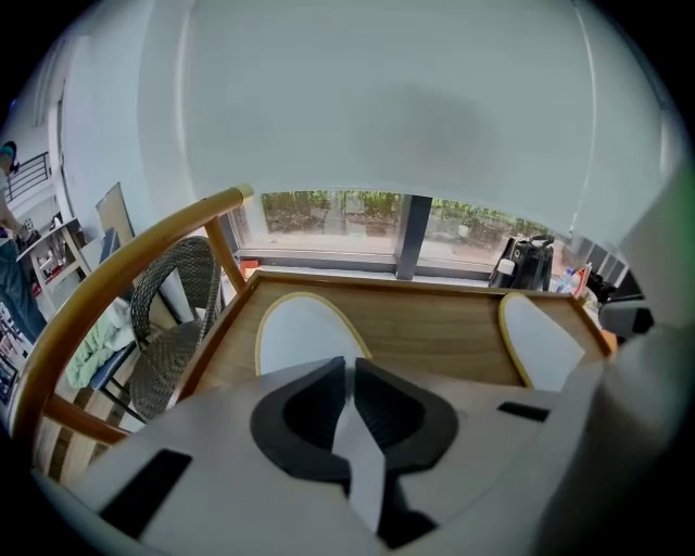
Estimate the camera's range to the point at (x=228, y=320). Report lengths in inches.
About 7.0 in
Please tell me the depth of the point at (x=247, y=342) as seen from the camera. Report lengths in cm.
About 16.7 cm
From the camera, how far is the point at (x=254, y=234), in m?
About 0.905 m
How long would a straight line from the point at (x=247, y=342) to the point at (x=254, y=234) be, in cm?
About 92.9 cm
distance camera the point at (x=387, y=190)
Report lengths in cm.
About 47.3 cm
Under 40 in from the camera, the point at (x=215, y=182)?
Yes
